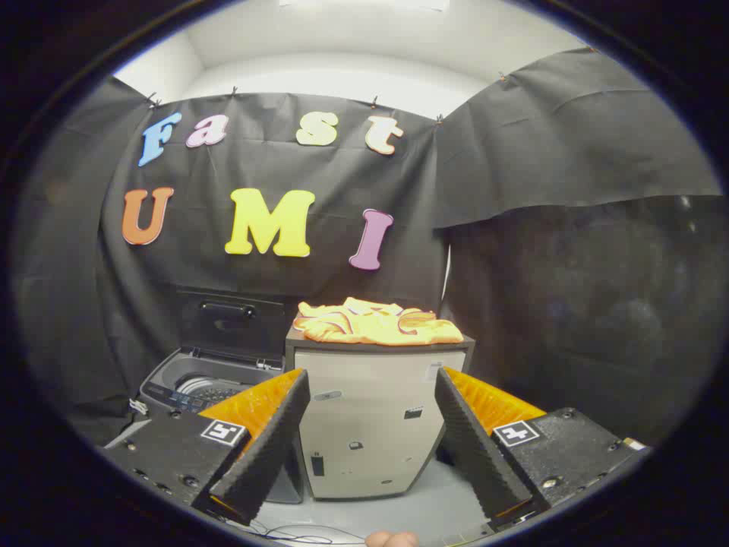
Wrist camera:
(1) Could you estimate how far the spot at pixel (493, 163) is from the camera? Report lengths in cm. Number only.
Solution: 66.8
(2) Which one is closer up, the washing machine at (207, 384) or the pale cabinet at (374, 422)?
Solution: pale cabinet
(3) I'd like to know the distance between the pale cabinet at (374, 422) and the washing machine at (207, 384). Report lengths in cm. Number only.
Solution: 54.2
